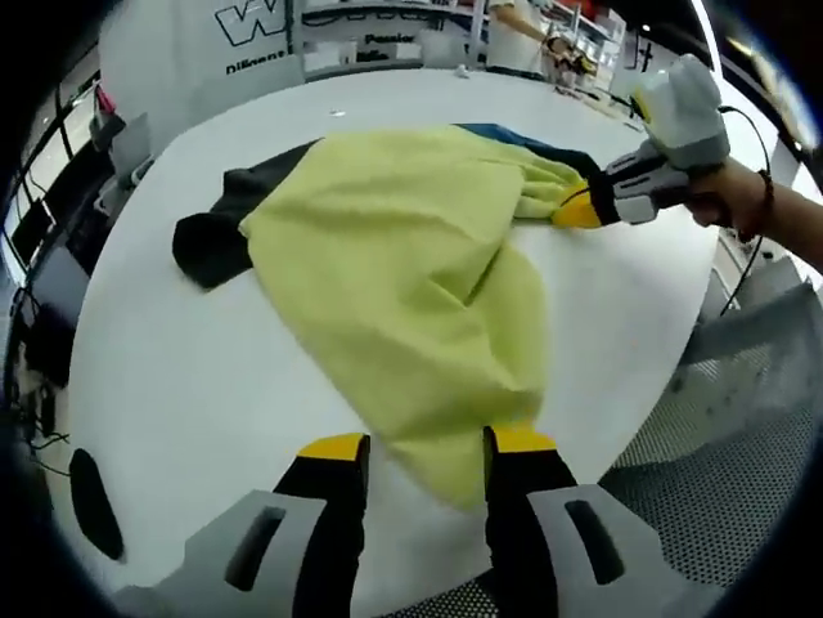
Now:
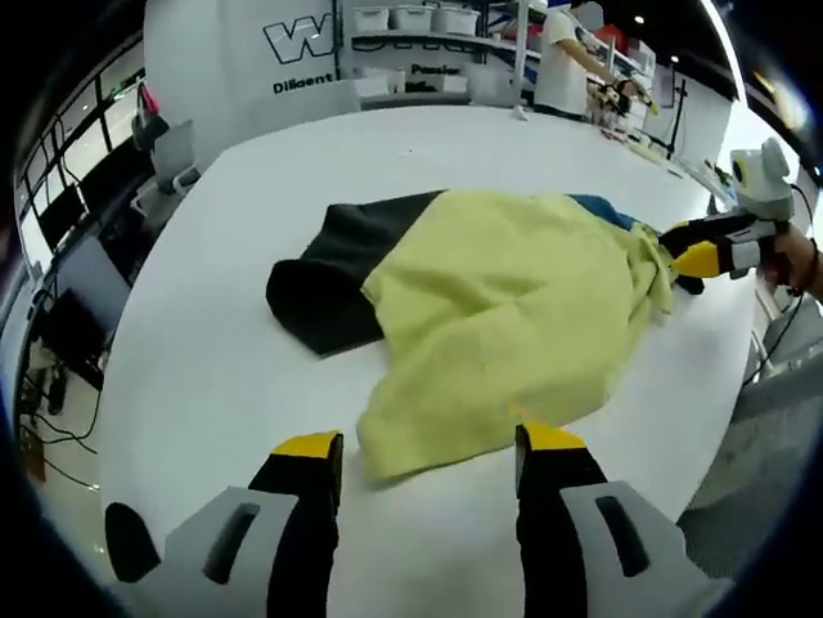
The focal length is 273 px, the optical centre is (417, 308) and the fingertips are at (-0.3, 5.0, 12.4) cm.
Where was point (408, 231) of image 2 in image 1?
[284, 179]
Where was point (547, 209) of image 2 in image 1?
[427, 138]
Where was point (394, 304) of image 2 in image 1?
[260, 237]
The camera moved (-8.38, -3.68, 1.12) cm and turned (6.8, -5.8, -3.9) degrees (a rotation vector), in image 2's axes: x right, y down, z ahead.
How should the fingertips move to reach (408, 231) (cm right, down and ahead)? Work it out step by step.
Same point in image 1: (284, 179)
Lens distortion: too large to triangulate
Depth by eye ≈ 23.7 cm
Right of the camera ≈ -0.9 cm
Down from the camera ≈ -6.9 cm
From the fingertips = (right, down, depth) - fingertips = (-0.9, -6.9, 23.7) - (-0.3, 5.0, 12.4) = (-0.6, -11.9, 11.3) cm
If I closed now, would that point be between the fingertips? no
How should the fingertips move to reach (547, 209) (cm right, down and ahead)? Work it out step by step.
Same point in image 1: (427, 138)
Lens distortion: too large to triangulate
Depth by eye ≈ 27.1 cm
Right of the camera ≈ 14.7 cm
Down from the camera ≈ -11.3 cm
From the fingertips = (right, down, depth) - fingertips = (14.7, -11.3, 27.1) - (-0.3, 5.0, 12.4) = (15.0, -16.3, 14.7) cm
If I closed now, would that point be between the fingertips? no
